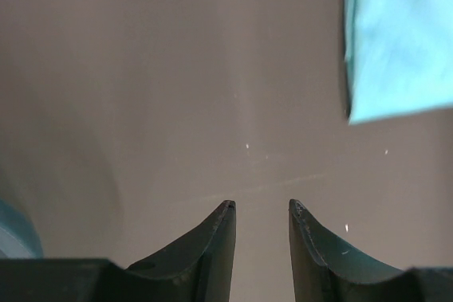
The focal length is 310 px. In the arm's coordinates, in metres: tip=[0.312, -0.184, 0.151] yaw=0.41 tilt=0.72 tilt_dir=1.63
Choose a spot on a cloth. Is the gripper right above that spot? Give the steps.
Cloth: pixel (427, 37)
Where the gripper would land: (218, 160)
Error right in the image ≈ 0.202 m
Error up in the image ≈ 0.112 m
Image right, in the arm's axes = (cos(yaw), sin(yaw)) = (cos(0.41), sin(0.41)) = (0.917, 0.399)
Image up, in the arm's axes = (-sin(yaw), cos(yaw)) = (-0.399, 0.917)
Move = error right × image right + error up × image up = 0.202 × (0.917, 0.399) + 0.112 × (-0.399, 0.917) = (0.141, 0.183) m
Goal = tip + move = (0.312, -0.184) + (0.141, 0.183) = (0.453, -0.001) m
Length of the move = √(0.141² + 0.183²) = 0.231 m
Lined up (within 0.02 m)? 0.231 ≥ 0.02, so no
